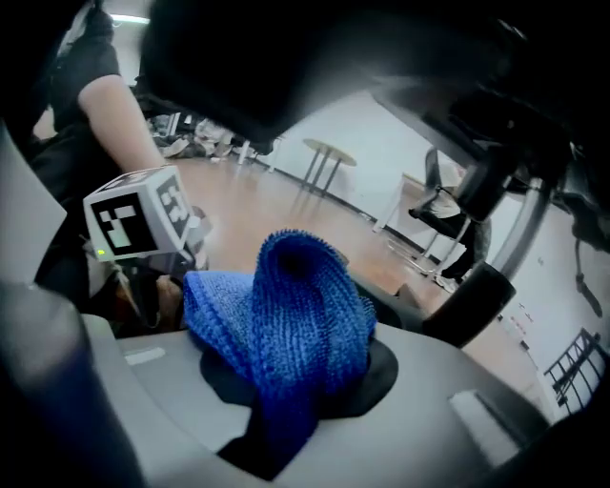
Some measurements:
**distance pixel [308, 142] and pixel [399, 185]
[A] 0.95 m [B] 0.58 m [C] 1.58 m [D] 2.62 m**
C

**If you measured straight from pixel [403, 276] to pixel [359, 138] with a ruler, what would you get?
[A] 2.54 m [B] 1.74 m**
A

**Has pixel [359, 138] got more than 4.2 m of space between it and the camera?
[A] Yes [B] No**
B

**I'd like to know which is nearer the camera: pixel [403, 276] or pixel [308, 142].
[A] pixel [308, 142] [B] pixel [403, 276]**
B

